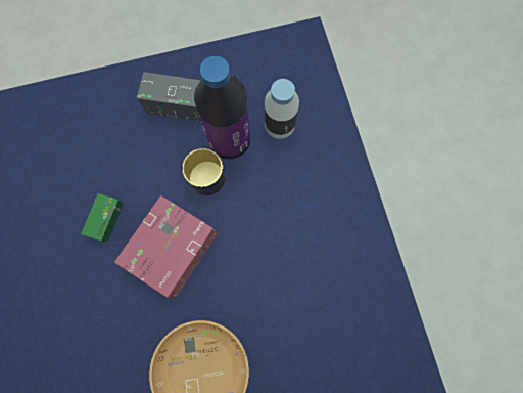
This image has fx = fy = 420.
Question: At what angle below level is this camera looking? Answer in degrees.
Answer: approximately 76 degrees

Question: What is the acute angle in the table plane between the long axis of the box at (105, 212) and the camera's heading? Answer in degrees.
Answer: approximately 19 degrees

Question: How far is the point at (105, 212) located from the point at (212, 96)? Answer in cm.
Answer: approximately 23.9 cm

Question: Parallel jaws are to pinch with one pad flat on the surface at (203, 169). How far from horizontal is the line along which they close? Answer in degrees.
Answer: approximately 89 degrees

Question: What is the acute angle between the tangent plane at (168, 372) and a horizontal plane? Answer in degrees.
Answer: approximately 35 degrees

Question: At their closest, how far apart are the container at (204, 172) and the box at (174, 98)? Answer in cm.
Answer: approximately 6.4 cm

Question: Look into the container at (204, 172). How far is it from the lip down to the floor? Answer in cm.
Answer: approximately 5.0 cm

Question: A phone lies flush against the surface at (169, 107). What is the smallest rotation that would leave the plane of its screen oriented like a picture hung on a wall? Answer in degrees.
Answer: approximately 1 degree

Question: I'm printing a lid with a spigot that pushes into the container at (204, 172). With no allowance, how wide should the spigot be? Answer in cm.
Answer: approximately 5.1 cm

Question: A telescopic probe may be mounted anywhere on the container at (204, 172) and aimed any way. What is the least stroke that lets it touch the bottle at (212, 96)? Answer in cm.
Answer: approximately 1.0 cm

